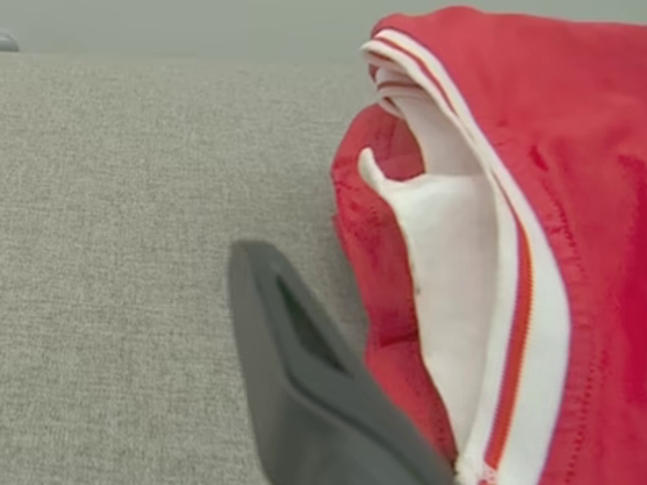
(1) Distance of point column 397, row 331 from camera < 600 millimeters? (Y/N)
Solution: Y
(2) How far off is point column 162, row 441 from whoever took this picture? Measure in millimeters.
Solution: 223 millimeters
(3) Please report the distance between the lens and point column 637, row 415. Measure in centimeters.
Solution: 21.7 centimeters
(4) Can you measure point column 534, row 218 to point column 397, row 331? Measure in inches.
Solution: 2.0 inches
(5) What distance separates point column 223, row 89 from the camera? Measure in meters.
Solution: 0.415 meters
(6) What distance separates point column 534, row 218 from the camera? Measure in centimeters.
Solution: 23.1 centimeters
